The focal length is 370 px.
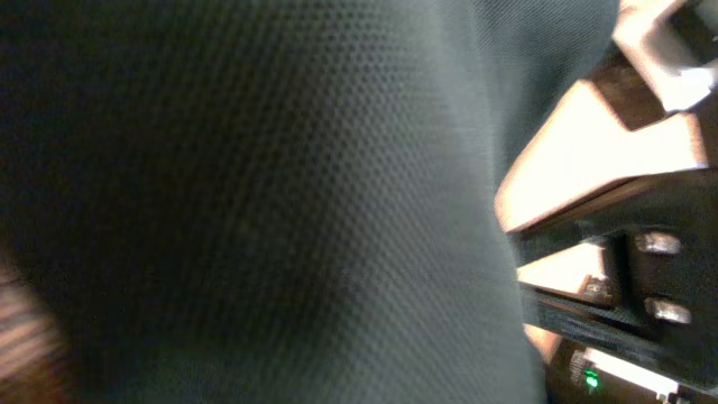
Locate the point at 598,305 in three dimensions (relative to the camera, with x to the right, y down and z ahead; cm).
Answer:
(8.1, 3.5, 12.3)

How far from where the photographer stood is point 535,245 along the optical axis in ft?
0.421

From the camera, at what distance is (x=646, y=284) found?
11.2 cm

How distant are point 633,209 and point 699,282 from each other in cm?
2.6

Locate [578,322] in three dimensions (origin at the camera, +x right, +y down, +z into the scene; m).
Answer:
(0.075, 0.041, 0.124)

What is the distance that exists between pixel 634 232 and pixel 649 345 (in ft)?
0.114

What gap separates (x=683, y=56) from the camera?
119 millimetres

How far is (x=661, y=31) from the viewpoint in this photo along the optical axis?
12.0 cm

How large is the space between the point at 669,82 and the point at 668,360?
0.309 ft

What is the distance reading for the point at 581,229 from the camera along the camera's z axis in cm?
12.1

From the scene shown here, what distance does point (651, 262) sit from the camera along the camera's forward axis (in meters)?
0.111

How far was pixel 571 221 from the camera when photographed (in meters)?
0.122

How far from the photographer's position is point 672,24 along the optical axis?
4.55 inches

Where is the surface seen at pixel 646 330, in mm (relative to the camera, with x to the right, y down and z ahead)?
(89, 40, 112)

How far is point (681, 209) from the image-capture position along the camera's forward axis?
10.5cm
